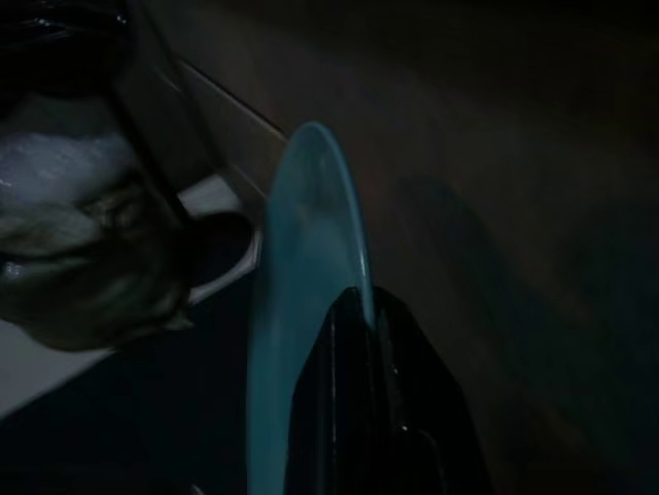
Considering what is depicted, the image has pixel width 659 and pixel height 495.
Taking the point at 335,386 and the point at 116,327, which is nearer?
the point at 335,386

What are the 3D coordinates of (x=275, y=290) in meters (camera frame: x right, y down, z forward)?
(-0.029, 0.026, 0.221)

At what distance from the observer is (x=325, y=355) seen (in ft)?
0.254

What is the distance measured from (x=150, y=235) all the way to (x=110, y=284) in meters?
0.131

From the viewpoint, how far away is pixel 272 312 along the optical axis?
22.6 centimetres

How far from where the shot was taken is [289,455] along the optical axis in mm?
70

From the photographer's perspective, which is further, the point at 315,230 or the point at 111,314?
the point at 111,314

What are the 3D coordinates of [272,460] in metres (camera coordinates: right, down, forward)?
(-0.029, 0.112, 0.213)

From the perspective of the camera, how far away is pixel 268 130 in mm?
480

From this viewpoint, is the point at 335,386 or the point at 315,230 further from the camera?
the point at 315,230

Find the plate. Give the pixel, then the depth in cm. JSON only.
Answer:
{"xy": [299, 278], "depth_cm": 19.6}

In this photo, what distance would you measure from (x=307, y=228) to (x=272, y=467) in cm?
12.6

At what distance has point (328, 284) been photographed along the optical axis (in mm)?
163

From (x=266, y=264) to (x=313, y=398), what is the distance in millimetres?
158

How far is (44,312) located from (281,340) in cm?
86.7

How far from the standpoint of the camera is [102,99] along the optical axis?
817 mm

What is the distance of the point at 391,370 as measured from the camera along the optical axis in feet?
0.241

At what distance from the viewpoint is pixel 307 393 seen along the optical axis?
0.074m
